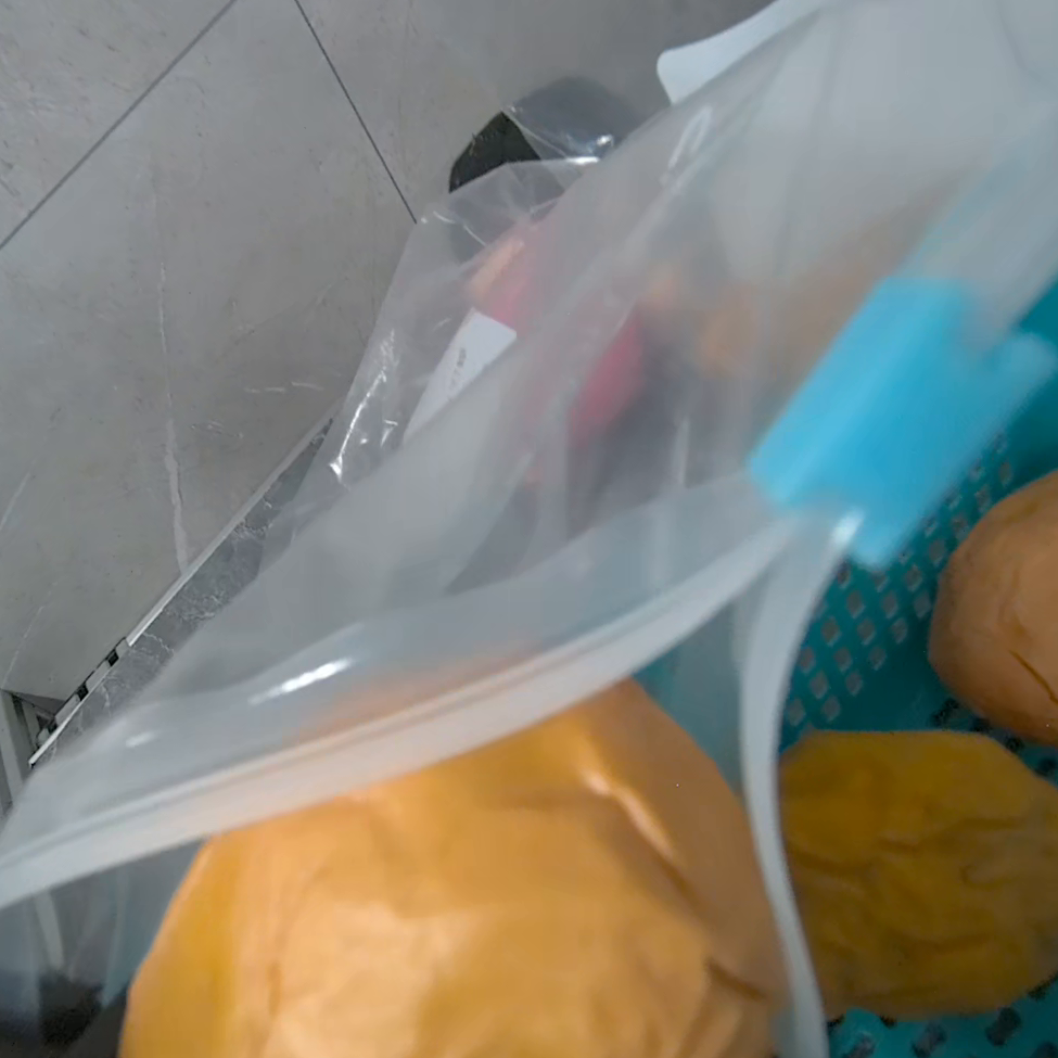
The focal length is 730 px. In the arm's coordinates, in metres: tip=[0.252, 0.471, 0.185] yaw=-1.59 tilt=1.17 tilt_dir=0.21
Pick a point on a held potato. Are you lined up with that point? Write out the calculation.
Held potato: pixel (448, 999)
Where the gripper would land if lowered vertically: (440, 996)
Offset right in the image ≈ 0.019 m
Offset up in the image ≈ -0.006 m
Image right, in the arm's axes = (cos(yaw), sin(yaw)) = (cos(-1.59), sin(-1.59)) = (-0.019, -1.000)
Image up, in the arm's axes = (-sin(yaw), cos(yaw)) = (1.000, -0.019)
Move = offset right · image right + offset up · image up = 0.019 · (-0.019, -1.000) + (-0.006) · (1.000, -0.019) = (-0.006, -0.019) m
New position = tip + move = (0.252, 0.471) + (-0.006, -0.019) = (0.246, 0.452) m
Distance to move = √((-0.006)² + (-0.019)²) = 0.01992 m
Lined up (within 0.02 m)? 0.01992 < 0.02, so yes
